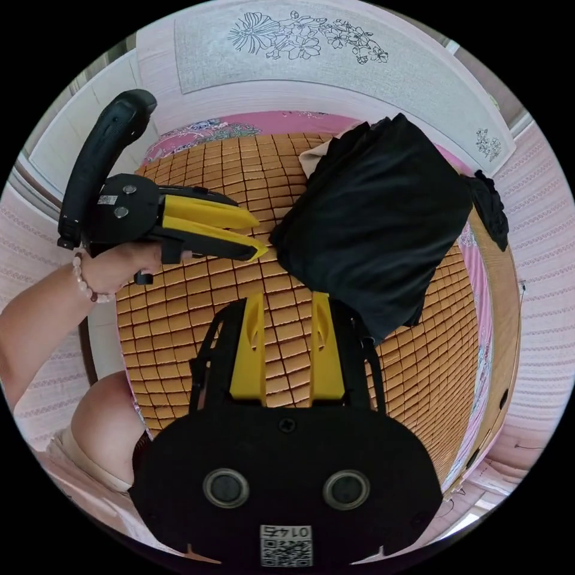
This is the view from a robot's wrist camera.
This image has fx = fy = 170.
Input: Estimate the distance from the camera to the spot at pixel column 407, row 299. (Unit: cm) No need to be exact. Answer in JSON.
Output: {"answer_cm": 26}
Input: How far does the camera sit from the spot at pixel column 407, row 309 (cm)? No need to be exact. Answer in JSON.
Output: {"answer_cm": 26}
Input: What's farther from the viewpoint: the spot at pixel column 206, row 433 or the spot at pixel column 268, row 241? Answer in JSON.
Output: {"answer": "spot at pixel column 268, row 241"}
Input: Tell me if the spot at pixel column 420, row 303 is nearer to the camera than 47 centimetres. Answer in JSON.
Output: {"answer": true}
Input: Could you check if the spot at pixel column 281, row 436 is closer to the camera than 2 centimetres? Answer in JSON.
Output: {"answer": false}
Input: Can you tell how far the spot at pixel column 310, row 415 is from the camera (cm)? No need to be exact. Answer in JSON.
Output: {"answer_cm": 5}
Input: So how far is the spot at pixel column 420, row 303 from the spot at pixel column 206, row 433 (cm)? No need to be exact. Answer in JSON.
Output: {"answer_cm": 36}
